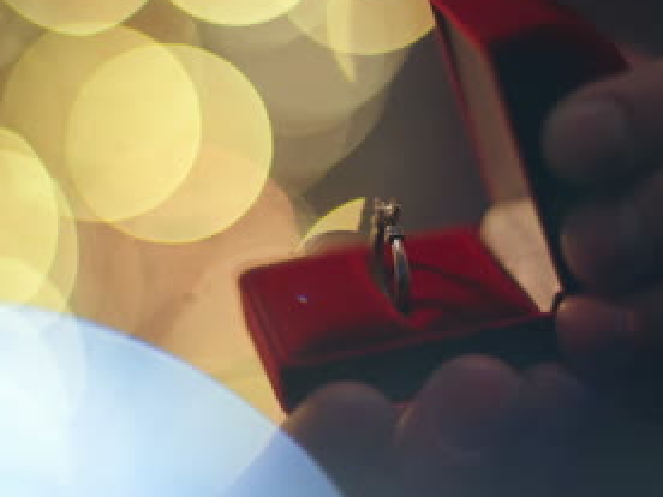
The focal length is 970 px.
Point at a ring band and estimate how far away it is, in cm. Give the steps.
Position in the image: (397, 255)
Endpoints: (380, 200), (402, 313)
Span in the image = √((402 - 380)² + (313 - 200)²) = 115 px
Real span ≈ 1.9 cm
Distance from the camera = focal length · real span / span in the image = 970 · 1.9 / 115 = 16.0 cm
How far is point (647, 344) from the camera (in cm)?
11.5
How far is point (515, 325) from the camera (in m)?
0.136
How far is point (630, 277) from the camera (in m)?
0.117
